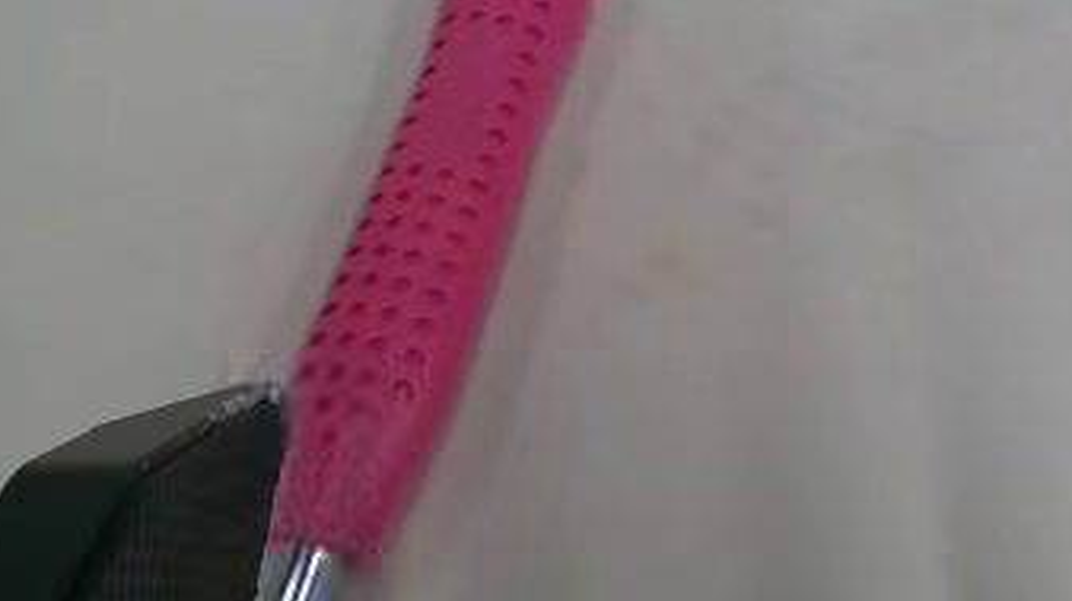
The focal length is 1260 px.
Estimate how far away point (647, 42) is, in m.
0.19
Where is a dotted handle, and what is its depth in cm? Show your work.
Location: (399, 316)
Opposite edges: (362, 217), (496, 268)
Span in pixels = sqrt((496 - 362)^2 + (268 - 217)^2) = 143 px
Real span ≈ 2.0 cm
Depth = focal length * real span / span in pixels = 1260 * 2.0 / 143 = 17.6 cm
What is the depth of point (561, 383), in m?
0.17
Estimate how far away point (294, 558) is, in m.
0.15
